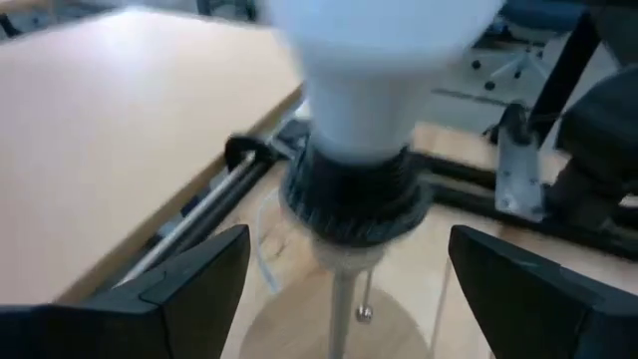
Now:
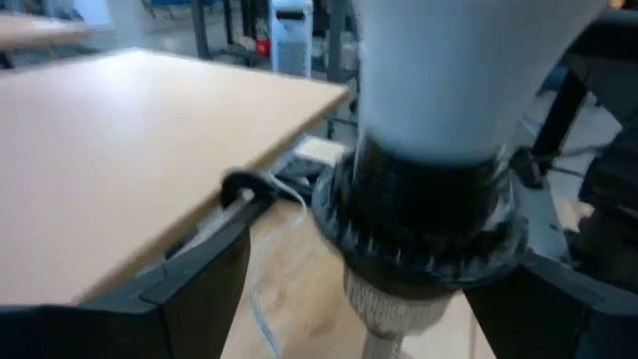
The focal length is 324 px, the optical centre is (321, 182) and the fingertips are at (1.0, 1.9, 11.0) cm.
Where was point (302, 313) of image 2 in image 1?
[300, 259]
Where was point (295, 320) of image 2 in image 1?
[294, 265]
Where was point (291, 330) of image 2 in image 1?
[290, 274]
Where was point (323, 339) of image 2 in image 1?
[316, 279]
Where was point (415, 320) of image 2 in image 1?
[361, 263]
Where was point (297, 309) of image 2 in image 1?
[295, 256]
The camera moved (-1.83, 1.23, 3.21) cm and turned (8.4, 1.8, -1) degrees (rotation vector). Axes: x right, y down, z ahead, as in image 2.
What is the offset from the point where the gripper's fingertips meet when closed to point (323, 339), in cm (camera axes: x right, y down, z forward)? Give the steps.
Match in image 1: (316, 279)
Lens distortion: small
With the camera's turn undone = (316, 279) rotated by (-8.4, -1.8, 1) degrees = (303, 333)
Parallax in x = 303 - 323 = -20 px
Pixels from centre = 303 - 321 = -18 px
Depth = (focal length * move right - pixels from centre * move ahead) / parallax = (324 * (-1.83) - (-18) * 3.21) / (-20) = (-592.92 - (-57.78)) / (-20) = -535.14 / (-20) = 26.8 cm
Right of the camera = (x - centre x) * depth / focal length = (323 - 321) * 26.8 / 324 = 0.2 cm
Down from the camera = (y - centre y) * depth / focal length = (339 - 182) * 26.8 / 324 = 13.0 cm
From the fingertips = (right, down, depth) - fingertips = (0.2, 13.0, 26.8) - (1.0, 1.9, 11.0) = (-0.8, 11.1, 15.8) cm
Would the fingertips close on that exact spot? no
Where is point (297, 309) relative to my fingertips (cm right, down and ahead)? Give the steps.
Match in image 1: (295, 256)
Lens distortion: small
With the camera's turn undone = (295, 256) rotated by (-8.4, -1.8, 1) degrees = (281, 308)
Parallax in x = 281 - 297 = -16 px
Pixels from centre = 281 - 321 = -40 px
Depth = (focal length * move right - pixels from centre * move ahead) / parallax = (324 * (-1.83) - (-40) * 3.21) / (-16) = (-592.92 - (-128.4)) / (-16) = -464.52 / (-16) = 29.0 cm
Right of the camera = (x - centre x) * depth / focal length = (297 - 321) * 29.0 / 324 = -2.1 cm
Down from the camera = (y - centre y) * depth / focal length = (309 - 182) * 29.0 / 324 = 11.4 cm
From the fingertips = (right, down, depth) - fingertips = (-2.1, 11.4, 29.0) - (1.0, 1.9, 11.0) = (-3.1, 9.5, 18.0) cm
Would the fingertips close on that exact spot? no
